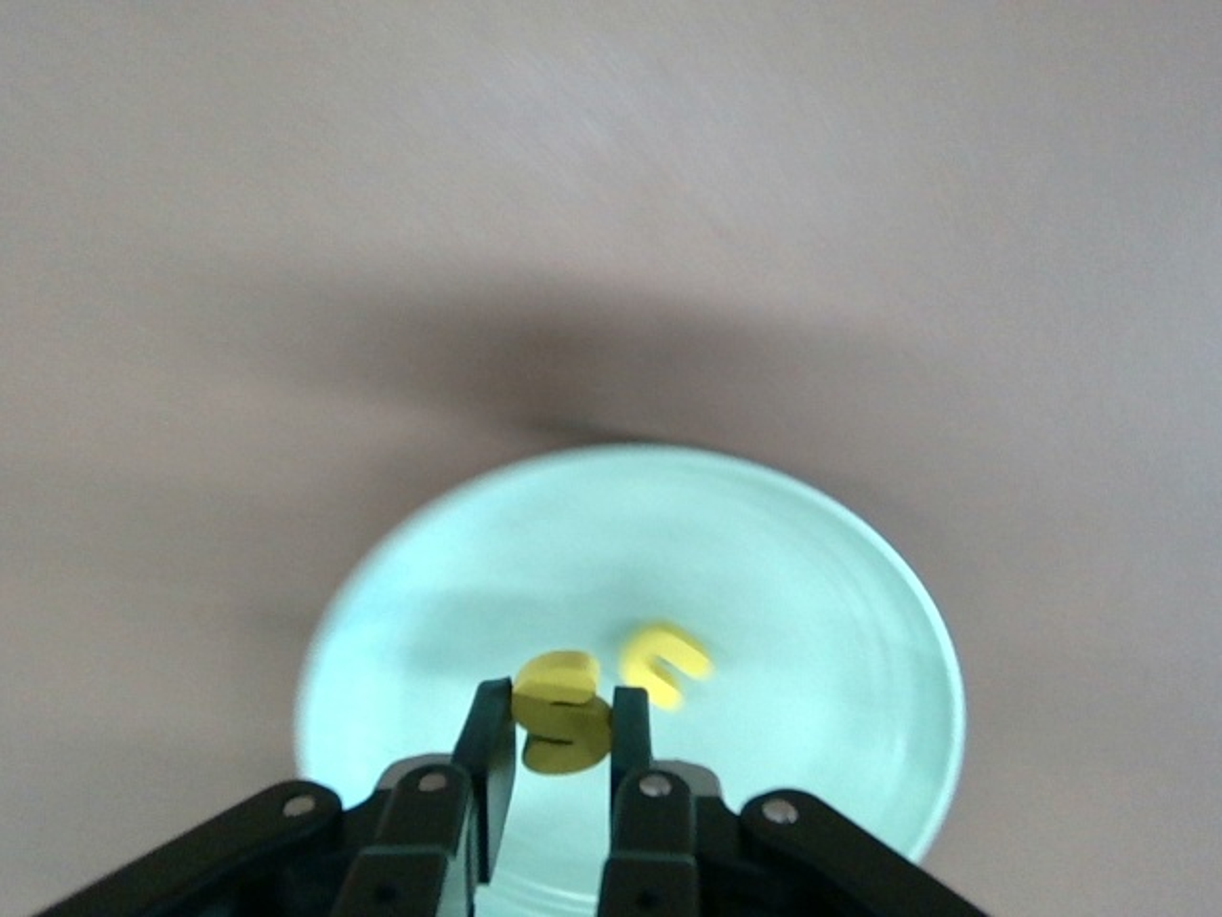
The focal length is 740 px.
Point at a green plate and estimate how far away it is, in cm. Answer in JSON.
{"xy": [829, 698], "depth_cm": 23.8}
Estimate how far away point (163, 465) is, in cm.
22.0
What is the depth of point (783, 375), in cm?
21.4
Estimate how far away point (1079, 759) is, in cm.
25.4
